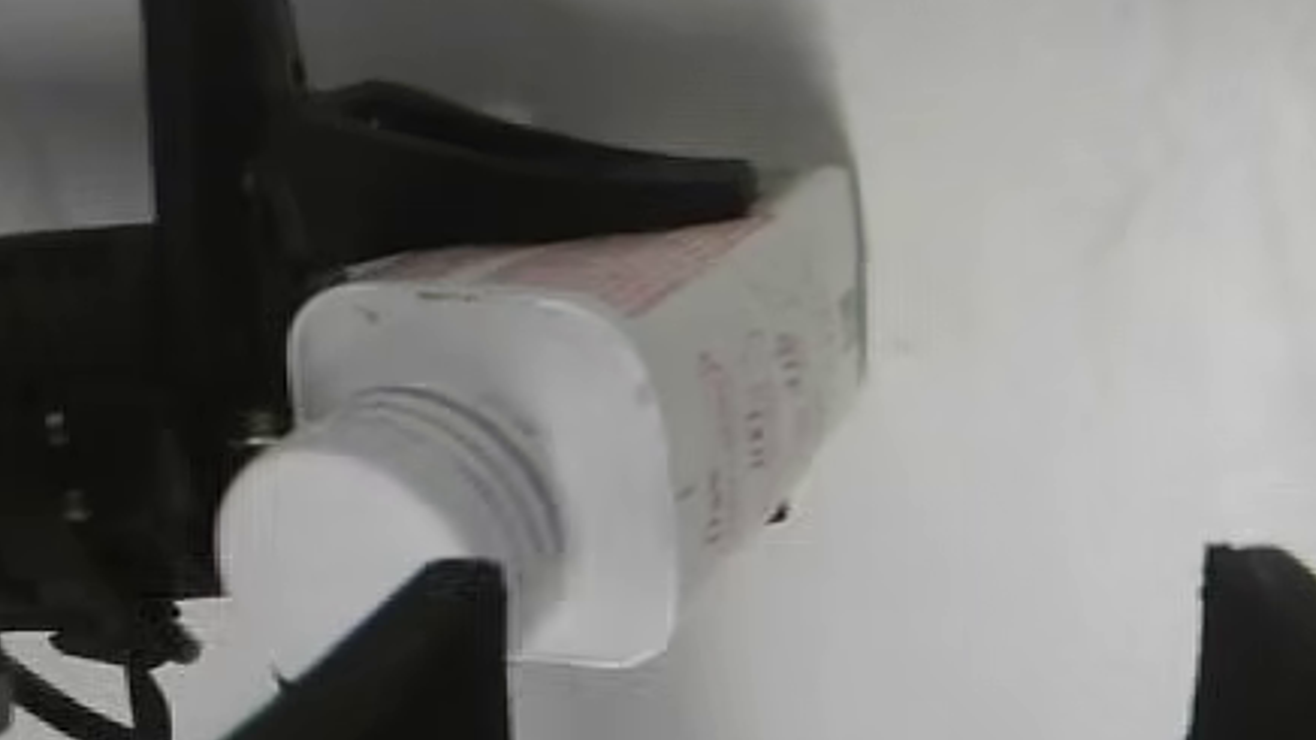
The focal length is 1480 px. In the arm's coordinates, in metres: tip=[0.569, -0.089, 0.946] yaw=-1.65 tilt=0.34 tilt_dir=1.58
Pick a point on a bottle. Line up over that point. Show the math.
Bottle: at (698, 394)
Going straight down, the gripper lands at: (1144, 113)
Gap right in the image ≈ -0.049 m
Gap up in the image ≈ -0.022 m
Image right, in the arm's axes = (cos(yaw), sin(yaw)) = (cos(-1.65), sin(-1.65)) = (-0.079, -0.997)
Image up, in the arm's axes = (-sin(yaw), cos(yaw)) = (0.997, -0.079)
Move = gap right × image right + gap up × image up = -0.049 × (-0.079, -0.997) + (-0.022) × (0.997, -0.079) = (-0.018, 0.051) m
New position = tip + move = (0.569, -0.089) + (-0.018, 0.051) = (0.551, -0.038) m
Distance to move = √((-0.018)² + 0.051²) = 0.054 m
Already lined up (within 0.02 m)? 0.054 ≥ 0.02, so no
